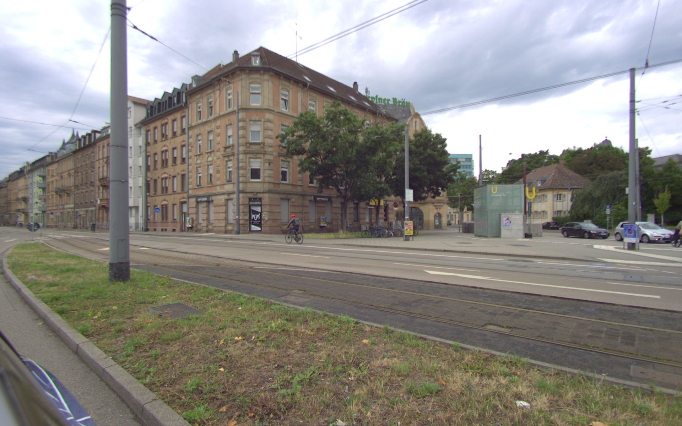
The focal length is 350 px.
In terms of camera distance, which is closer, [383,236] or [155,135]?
[383,236]

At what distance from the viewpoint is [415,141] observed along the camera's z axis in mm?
38702

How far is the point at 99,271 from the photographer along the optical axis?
9.48m

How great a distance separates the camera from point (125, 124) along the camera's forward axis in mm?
8158

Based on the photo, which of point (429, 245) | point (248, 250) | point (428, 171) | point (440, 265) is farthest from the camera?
point (428, 171)

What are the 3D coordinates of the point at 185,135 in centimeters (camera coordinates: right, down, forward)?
(-1701, -846, 4028)

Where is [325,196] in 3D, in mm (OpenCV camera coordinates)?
(-1138, -1675, 39419)

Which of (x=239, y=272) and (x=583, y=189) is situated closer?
(x=239, y=272)

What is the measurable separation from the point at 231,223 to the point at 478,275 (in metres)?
28.9

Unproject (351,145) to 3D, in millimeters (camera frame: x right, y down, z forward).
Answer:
(1281, -5372, 29679)

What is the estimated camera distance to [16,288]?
7.19 m

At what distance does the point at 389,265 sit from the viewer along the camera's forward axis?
37.9 feet

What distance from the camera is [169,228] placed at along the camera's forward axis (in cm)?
4303

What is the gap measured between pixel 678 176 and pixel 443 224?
31.6 metres

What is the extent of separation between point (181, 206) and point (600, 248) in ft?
130

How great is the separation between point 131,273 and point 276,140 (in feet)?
87.4

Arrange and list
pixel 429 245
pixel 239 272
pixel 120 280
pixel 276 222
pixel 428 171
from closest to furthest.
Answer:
pixel 120 280
pixel 239 272
pixel 429 245
pixel 276 222
pixel 428 171

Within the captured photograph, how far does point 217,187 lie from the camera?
118ft

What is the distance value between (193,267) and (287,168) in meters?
25.0

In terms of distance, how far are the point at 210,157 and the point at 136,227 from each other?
21.5 m

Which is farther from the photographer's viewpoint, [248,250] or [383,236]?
[383,236]

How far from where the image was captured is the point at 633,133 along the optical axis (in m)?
17.8

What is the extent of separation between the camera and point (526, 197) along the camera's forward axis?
32286 mm
